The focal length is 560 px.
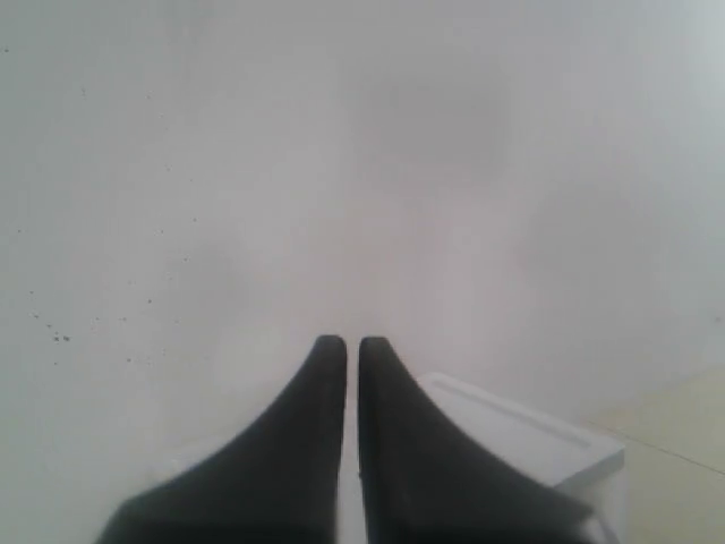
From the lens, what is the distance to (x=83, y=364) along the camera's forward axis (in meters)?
0.599

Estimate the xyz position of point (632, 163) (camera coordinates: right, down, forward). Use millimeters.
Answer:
(456, -139, 940)

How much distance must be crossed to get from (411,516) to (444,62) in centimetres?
74.0

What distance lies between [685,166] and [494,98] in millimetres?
462

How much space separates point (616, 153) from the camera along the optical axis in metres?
0.917

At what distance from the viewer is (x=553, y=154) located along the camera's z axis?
2.783 feet

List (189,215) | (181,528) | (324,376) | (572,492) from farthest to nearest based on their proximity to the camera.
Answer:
1. (189,215)
2. (572,492)
3. (324,376)
4. (181,528)

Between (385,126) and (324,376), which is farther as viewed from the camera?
(385,126)

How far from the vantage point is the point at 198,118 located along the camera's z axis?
617mm

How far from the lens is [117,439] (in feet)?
2.053

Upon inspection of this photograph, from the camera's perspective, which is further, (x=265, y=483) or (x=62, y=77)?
(x=62, y=77)

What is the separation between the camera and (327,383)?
94 mm

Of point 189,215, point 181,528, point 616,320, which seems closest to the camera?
point 181,528

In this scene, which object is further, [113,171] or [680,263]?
[680,263]

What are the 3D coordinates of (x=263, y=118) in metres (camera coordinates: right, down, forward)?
(-0.112, -0.148, 0.645)

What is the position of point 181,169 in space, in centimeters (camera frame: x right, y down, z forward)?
(-19.7, -8.5, 61.7)

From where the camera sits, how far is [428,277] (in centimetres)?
77.0

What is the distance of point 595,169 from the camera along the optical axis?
0.898 metres

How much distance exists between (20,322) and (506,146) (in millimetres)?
639

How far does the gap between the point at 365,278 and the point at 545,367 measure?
37.2 centimetres

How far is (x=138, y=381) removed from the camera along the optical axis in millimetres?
629

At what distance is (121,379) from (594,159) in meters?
0.748
